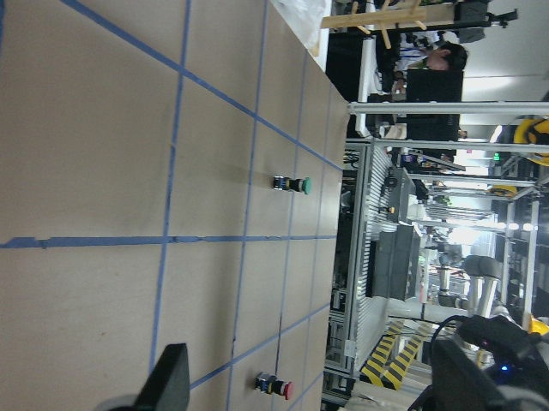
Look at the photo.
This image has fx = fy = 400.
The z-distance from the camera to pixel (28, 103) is 0.36 m.
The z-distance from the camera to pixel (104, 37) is 0.43 m.
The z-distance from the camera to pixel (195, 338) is 0.65 m.
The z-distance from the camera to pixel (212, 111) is 0.63 m.
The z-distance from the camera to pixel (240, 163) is 0.73 m.
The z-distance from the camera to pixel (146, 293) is 0.53 m.
